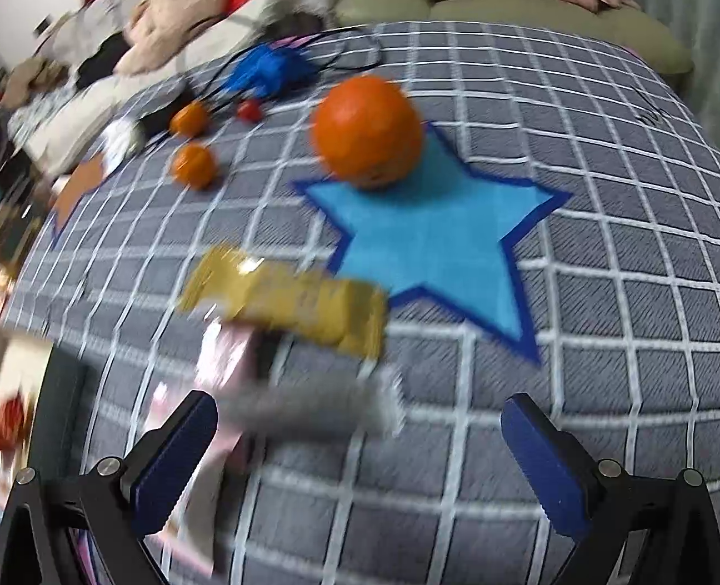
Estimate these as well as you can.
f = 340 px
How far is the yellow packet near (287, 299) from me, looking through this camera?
0.143 m
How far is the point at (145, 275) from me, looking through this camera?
0.203 m
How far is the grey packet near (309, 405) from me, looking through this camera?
0.127 m
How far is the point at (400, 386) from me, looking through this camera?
0.139 m
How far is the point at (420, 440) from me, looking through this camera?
0.128 m
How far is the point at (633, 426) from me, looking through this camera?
0.107 m
